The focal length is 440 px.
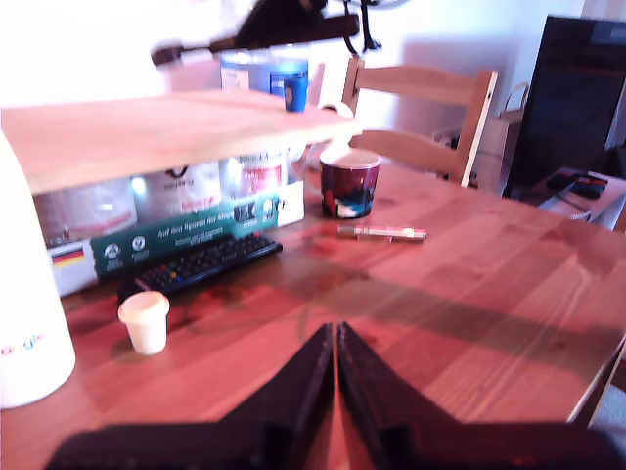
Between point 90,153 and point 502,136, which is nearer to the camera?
point 90,153

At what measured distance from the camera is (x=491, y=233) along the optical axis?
591 mm

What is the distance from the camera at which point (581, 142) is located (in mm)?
2035

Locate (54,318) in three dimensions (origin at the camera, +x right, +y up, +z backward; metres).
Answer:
(-0.192, -0.053, -0.317)

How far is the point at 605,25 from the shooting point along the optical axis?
169.6 centimetres

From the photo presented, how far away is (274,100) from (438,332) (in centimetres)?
42.4

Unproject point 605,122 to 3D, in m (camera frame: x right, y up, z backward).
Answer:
(1.306, 0.561, -2.060)

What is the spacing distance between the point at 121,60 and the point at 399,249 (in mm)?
559

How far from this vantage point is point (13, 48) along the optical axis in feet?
2.052

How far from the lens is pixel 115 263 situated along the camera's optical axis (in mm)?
455

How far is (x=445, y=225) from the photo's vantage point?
61.1cm

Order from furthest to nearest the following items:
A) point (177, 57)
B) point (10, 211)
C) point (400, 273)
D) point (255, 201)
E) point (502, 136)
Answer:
1. point (502, 136)
2. point (255, 201)
3. point (400, 273)
4. point (177, 57)
5. point (10, 211)

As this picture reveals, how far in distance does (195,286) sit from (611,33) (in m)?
1.988

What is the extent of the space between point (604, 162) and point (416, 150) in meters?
1.781

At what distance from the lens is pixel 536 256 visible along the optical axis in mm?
538

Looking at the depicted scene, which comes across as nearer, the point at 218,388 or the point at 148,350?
the point at 218,388

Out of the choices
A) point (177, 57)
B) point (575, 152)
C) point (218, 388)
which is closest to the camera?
point (218, 388)

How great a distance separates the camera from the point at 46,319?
0.308 meters

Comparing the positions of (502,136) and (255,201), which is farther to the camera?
(502,136)

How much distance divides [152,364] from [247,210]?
0.782ft

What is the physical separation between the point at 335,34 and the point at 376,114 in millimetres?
960

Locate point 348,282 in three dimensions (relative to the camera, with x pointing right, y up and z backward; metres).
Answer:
(0.027, -0.041, -0.471)

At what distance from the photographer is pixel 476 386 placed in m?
0.342
